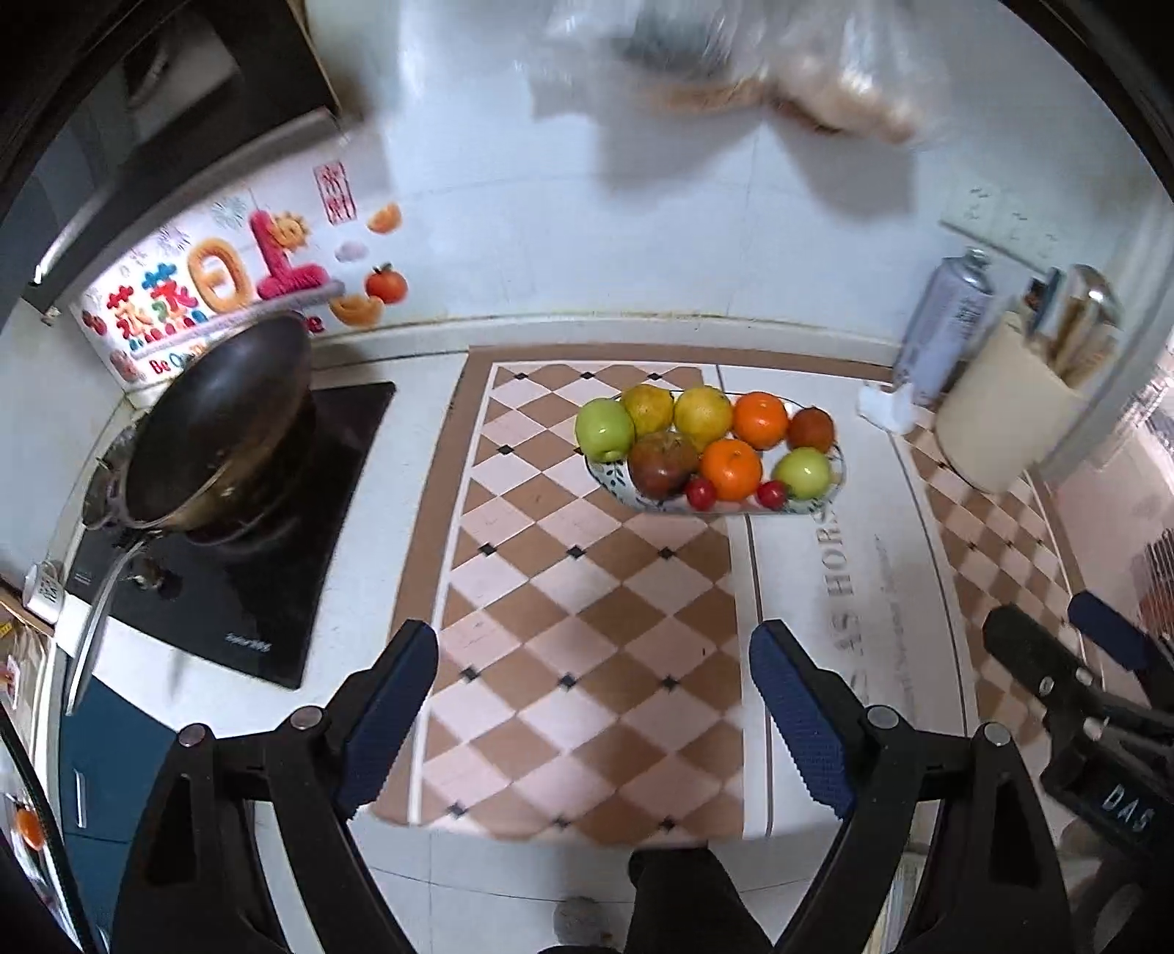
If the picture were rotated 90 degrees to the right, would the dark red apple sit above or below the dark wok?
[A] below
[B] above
[A]

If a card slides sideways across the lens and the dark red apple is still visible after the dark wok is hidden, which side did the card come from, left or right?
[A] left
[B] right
[A]

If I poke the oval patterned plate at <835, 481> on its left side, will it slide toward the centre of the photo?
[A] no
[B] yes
[A]

